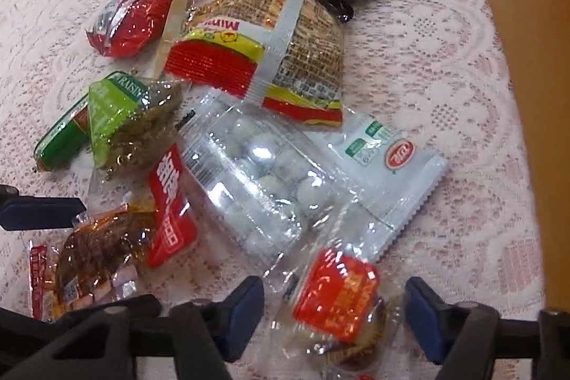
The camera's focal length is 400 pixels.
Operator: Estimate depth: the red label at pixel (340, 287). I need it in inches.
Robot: The depth of the red label at pixel (340, 287) is 4.8 inches.
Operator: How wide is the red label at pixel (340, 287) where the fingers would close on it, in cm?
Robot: The physical width of the red label at pixel (340, 287) comes out to 2.2 centimetres.
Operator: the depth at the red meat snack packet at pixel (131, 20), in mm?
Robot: The red meat snack packet at pixel (131, 20) is at a depth of 243 millimetres.
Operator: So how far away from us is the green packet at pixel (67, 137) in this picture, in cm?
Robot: From where the picture was taken, the green packet at pixel (67, 137) is about 20.8 centimetres away.
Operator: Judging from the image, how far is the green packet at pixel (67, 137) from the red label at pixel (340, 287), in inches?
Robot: The actual distance between the green packet at pixel (67, 137) and the red label at pixel (340, 287) is close to 8.0 inches.
